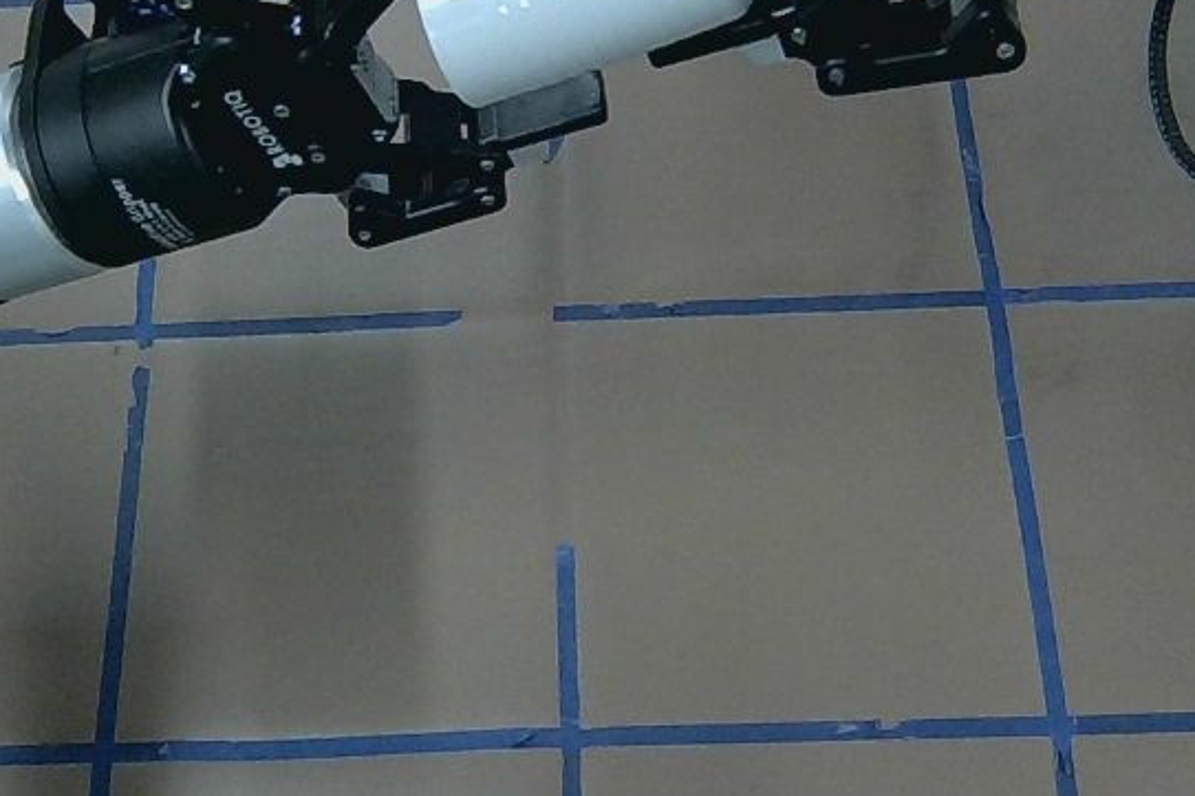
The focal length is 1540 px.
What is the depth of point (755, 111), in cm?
93.6
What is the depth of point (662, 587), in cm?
81.5
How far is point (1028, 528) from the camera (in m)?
0.819
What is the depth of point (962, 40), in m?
0.441
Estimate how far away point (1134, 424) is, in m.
0.836
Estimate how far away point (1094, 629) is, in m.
0.796
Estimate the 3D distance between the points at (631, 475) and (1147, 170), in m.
0.357
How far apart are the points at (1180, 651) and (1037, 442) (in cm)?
12.8
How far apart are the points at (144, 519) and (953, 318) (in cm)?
46.4
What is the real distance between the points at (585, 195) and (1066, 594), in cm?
34.7
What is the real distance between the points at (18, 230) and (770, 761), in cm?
46.7
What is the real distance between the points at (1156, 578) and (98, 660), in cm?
55.7
